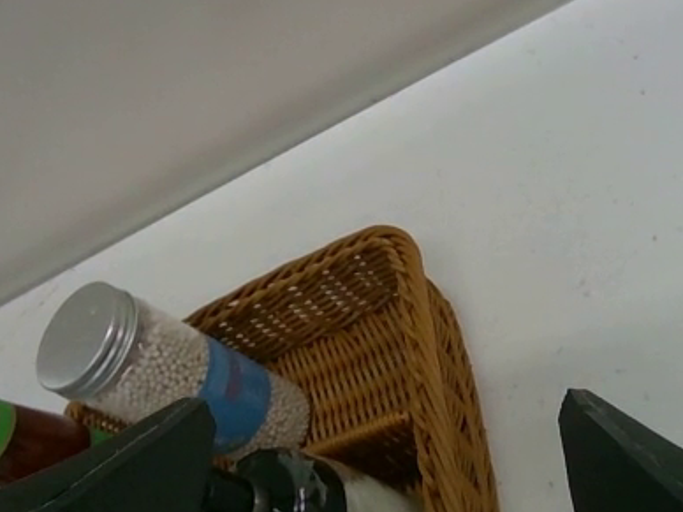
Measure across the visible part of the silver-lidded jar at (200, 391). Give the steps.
Actual span ≈ 15.3 cm
Endpoints: (50, 323), (302, 438)
Apparent span = √((302 - 50)² + (438 - 323)²) = 277 px
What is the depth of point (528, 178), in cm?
43.8
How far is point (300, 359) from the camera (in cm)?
45.9
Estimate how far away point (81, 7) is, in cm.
51.9
